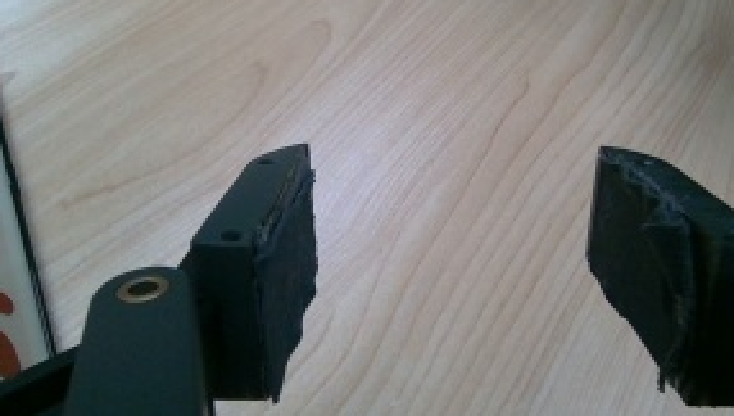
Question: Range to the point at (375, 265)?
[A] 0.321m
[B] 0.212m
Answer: B

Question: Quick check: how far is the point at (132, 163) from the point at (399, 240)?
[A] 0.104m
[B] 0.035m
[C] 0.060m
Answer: A

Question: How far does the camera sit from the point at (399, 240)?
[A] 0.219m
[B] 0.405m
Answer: A

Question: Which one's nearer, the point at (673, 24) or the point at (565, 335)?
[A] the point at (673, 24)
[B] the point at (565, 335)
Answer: B

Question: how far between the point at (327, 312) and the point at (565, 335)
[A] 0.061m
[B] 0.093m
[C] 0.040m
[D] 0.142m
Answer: B

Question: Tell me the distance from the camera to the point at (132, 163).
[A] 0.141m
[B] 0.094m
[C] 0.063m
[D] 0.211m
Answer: D

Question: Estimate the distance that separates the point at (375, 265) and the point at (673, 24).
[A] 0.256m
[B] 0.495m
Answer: A

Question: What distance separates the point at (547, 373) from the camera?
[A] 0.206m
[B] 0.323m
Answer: A

